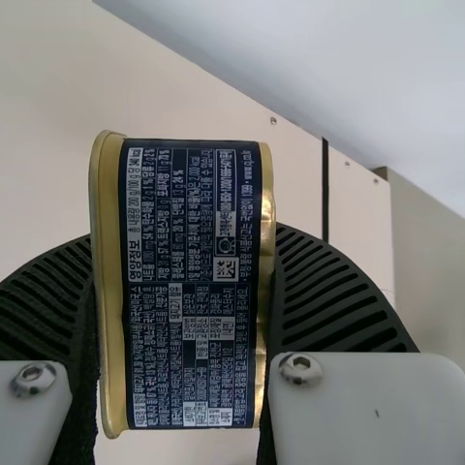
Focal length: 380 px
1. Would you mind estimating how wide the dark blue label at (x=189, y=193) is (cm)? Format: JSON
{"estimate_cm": 4}
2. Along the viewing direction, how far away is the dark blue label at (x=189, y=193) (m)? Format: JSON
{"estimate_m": 0.10}
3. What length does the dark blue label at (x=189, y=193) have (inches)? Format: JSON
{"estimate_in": 3}
